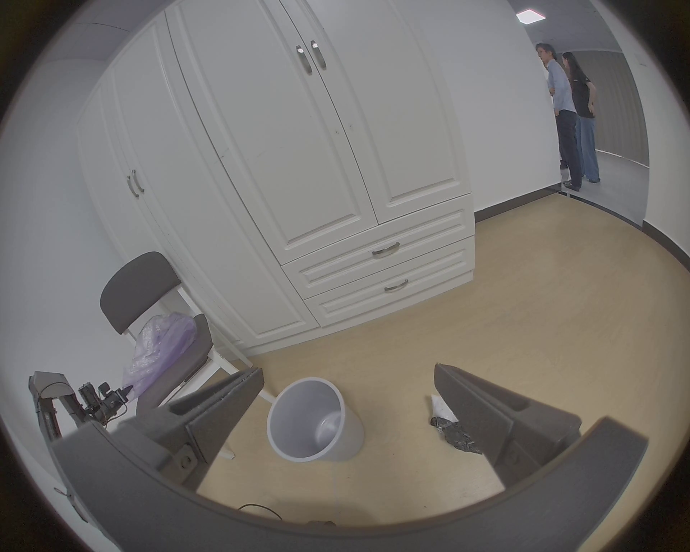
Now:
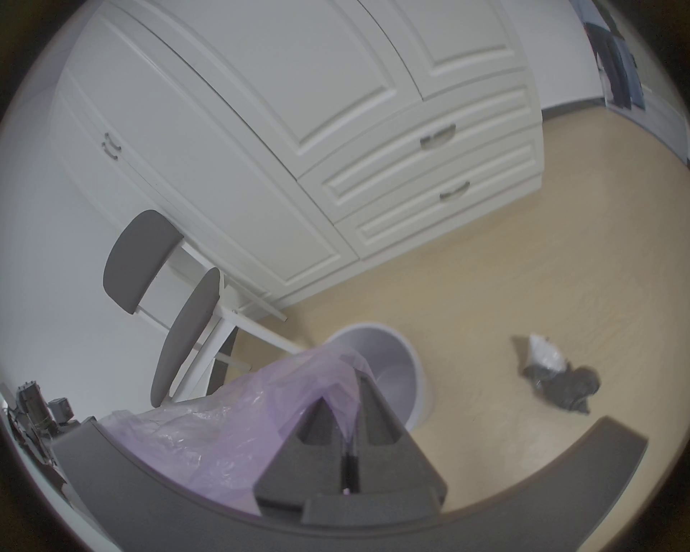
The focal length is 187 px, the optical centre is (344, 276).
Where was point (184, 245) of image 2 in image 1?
[180, 289]
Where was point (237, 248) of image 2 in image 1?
[223, 302]
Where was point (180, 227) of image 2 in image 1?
[179, 273]
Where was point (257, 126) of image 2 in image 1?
[260, 222]
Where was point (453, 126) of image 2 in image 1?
[397, 243]
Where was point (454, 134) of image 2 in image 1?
[398, 248]
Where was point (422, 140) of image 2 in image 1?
[373, 252]
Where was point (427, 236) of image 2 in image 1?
[374, 315]
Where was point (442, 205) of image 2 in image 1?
[386, 294]
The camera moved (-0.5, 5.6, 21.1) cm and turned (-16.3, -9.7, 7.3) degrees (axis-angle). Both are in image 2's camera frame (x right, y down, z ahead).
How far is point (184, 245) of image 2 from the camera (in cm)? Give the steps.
Same point in image 1: (180, 289)
Lens distortion: too large to triangulate
Estimated depth: about 55.7 cm
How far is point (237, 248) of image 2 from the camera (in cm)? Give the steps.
Same point in image 1: (223, 302)
Lens distortion: too large to triangulate
Estimated depth: about 65.0 cm
